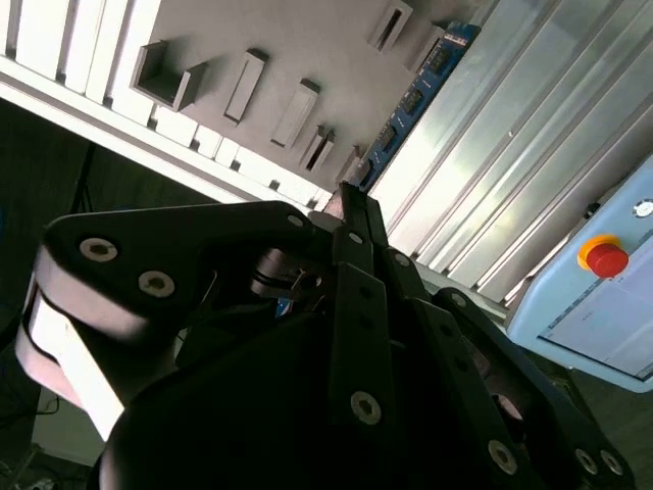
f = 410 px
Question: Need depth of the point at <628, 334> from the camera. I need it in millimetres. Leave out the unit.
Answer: 420

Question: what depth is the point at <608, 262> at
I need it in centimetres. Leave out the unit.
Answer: 34.1

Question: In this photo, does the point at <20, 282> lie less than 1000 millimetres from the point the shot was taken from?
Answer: no

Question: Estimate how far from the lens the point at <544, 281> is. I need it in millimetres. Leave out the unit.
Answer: 375

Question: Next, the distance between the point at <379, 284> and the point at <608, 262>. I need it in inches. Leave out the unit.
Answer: 13.0

